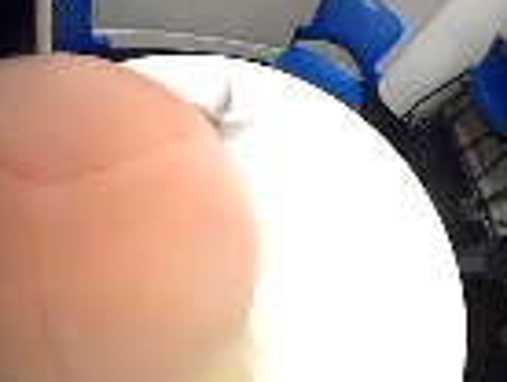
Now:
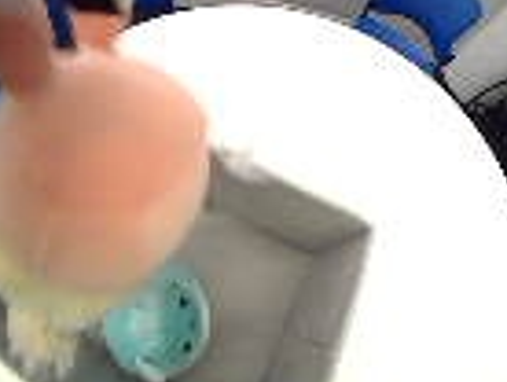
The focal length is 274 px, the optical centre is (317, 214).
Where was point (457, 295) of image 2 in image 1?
[374, 298]
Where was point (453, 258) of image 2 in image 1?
[367, 264]
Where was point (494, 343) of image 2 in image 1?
[422, 339]
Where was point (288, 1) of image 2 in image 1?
[224, 35]
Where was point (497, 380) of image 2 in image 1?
[433, 373]
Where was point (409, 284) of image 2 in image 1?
[321, 292]
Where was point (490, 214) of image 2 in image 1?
[406, 220]
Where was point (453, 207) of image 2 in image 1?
[364, 218]
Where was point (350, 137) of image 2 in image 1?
[258, 167]
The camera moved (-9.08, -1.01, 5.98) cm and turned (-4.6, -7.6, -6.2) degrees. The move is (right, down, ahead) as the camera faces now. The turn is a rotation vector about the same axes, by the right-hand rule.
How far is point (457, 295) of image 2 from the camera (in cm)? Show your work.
Same point in image 1: (374, 298)
Lens distortion: too large to triangulate
Estimated depth ≈ 45.3 cm
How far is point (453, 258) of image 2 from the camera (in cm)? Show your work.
Same point in image 1: (367, 264)
Lens distortion: too large to triangulate
Estimated depth ≈ 47.4 cm
